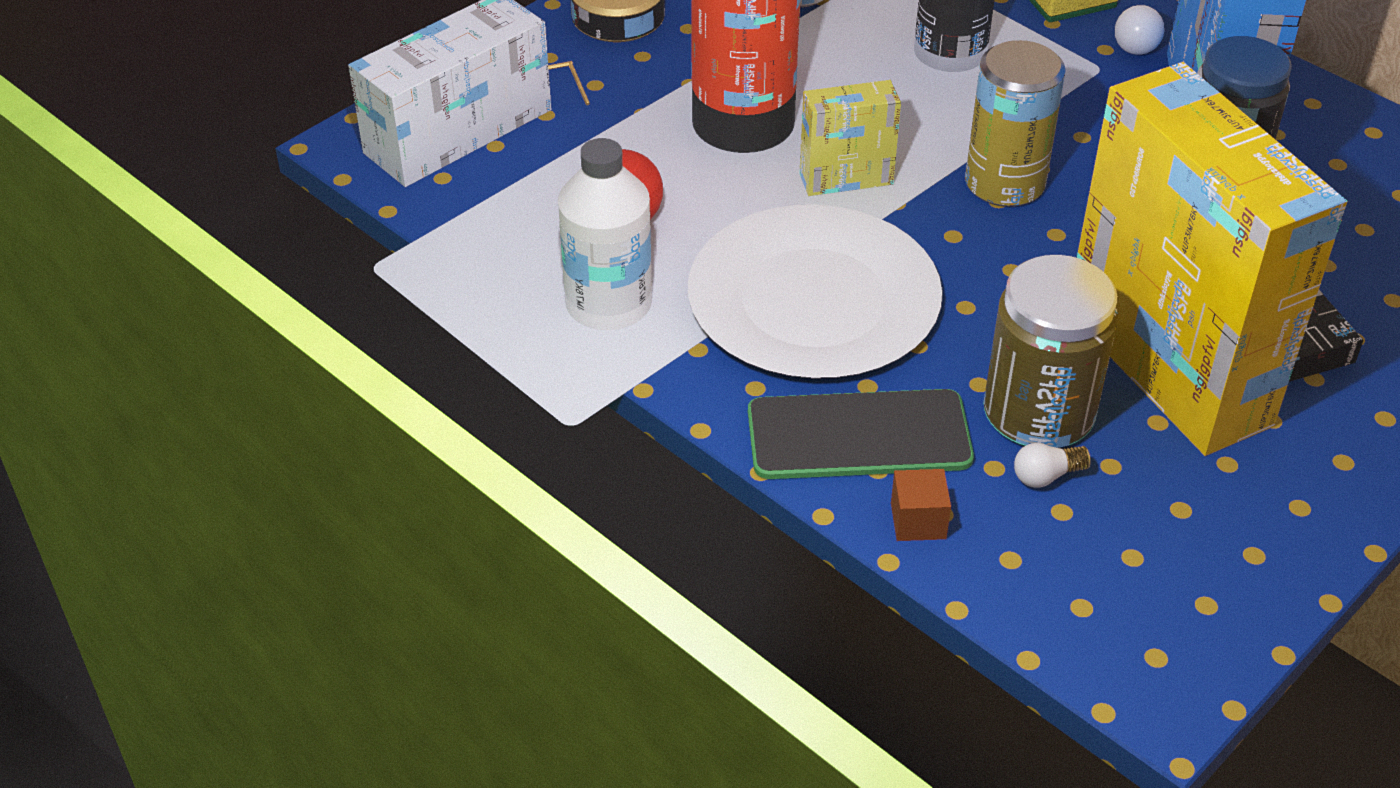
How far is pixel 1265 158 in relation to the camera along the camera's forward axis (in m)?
1.216

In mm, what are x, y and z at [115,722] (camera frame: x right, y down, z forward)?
(-561, 315, 1783)

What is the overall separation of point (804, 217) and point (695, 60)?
16.4 centimetres

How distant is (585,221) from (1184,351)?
43.4 centimetres

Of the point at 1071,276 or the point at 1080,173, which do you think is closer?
the point at 1071,276

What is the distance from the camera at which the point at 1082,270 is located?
1.275 metres

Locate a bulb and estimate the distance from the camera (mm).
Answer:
[1048, 463], 1279 mm

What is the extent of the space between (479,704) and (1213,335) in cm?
56.6

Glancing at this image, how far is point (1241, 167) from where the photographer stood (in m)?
1.209

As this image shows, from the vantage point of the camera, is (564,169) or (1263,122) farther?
(564,169)

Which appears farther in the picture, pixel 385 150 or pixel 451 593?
pixel 385 150

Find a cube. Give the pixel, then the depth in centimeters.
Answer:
[920,505], 124.4 centimeters

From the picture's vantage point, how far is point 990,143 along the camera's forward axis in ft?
4.816

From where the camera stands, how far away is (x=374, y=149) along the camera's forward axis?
1536 millimetres

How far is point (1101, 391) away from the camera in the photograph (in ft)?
4.302

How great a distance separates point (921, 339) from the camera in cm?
138.2

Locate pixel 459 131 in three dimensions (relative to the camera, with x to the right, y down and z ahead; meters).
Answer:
(-0.199, -0.217, 1.535)

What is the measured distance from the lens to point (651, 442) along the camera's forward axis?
89.93 inches

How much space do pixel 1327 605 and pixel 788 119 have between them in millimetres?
602
